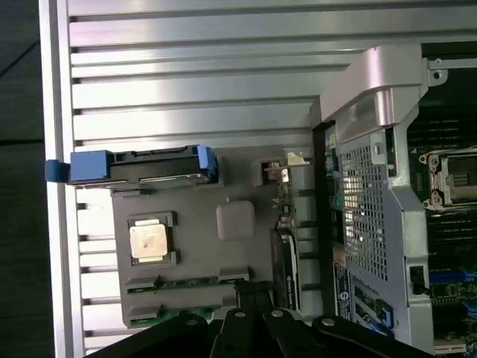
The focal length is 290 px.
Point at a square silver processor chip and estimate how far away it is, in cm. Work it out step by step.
Location: (147, 239)
Edges: (146, 223), (150, 261)
Size in pixels = √((150 − 146)² + (261 − 223)²) = 38 px
Real size ≈ 4.5 cm
Distance = focal length × real size ÷ size in pixels = 290 × 4.5 ÷ 38 = 34.3 cm
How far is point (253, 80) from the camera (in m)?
0.376
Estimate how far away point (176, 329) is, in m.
0.094
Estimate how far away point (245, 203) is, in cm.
22.8
